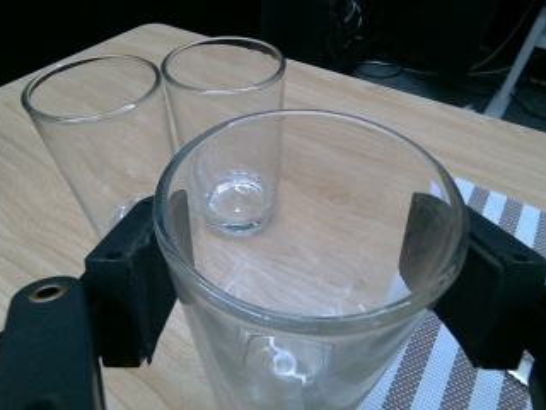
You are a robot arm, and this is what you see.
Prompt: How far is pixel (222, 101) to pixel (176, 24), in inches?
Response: Roughly 52 inches.

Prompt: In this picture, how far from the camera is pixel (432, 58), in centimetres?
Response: Roughly 153 centimetres from the viewpoint.

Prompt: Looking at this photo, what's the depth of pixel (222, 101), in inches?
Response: 7 inches or so.

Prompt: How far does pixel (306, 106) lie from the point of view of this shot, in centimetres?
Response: It's 36 centimetres away.

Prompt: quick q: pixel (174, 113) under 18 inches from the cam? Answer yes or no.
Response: Yes

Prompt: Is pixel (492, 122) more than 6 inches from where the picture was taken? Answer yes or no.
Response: Yes

